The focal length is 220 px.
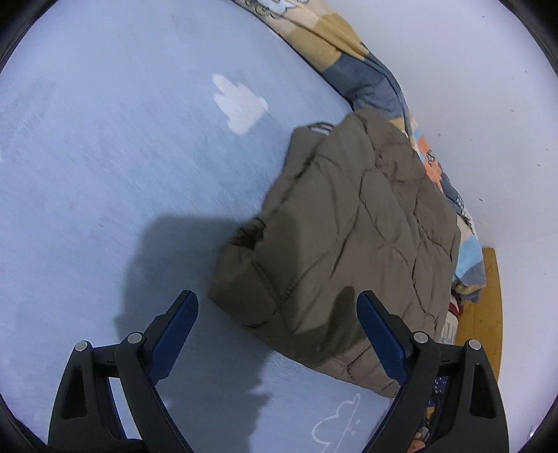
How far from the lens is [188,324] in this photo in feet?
0.311

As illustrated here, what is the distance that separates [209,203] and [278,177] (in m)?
0.080

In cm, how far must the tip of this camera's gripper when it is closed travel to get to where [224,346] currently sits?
6.4

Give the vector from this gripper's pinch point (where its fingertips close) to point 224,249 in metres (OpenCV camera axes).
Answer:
(-0.040, -0.023, 0.027)

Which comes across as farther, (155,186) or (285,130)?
(285,130)

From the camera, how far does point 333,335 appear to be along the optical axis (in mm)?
123

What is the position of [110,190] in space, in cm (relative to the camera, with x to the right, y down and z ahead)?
(-11.0, -2.9, 10.7)

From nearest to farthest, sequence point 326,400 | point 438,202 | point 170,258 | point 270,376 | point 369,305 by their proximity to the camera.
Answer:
point 369,305 < point 170,258 < point 270,376 < point 326,400 < point 438,202

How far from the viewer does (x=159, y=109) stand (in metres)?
0.136

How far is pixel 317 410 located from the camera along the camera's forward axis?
7.47 inches

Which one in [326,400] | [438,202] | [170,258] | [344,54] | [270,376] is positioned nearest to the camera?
[170,258]

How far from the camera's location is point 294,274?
4.40 inches

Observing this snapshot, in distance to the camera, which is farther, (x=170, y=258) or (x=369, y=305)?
(x=170, y=258)

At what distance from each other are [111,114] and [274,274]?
16.8 centimetres

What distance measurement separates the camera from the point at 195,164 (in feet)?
0.503

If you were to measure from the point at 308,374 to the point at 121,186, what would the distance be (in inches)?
9.46

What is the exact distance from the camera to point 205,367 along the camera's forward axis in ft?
0.419

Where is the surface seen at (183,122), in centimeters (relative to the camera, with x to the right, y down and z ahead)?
(-7.9, -9.3, 15.0)

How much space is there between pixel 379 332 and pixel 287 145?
216 millimetres

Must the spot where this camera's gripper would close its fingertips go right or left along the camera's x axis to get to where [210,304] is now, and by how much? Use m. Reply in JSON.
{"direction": "left", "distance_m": 0.048}

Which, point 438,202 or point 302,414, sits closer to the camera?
point 302,414

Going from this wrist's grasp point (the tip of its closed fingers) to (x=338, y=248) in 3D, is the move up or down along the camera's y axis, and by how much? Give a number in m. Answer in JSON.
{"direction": "up", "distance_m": 0.026}

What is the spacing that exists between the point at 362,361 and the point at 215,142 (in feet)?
0.714

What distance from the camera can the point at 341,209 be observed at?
13.8cm

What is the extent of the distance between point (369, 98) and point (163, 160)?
1.481 feet

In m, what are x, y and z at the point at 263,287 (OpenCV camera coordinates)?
(-0.008, 0.027, 0.107)

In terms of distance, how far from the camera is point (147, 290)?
11.5 cm
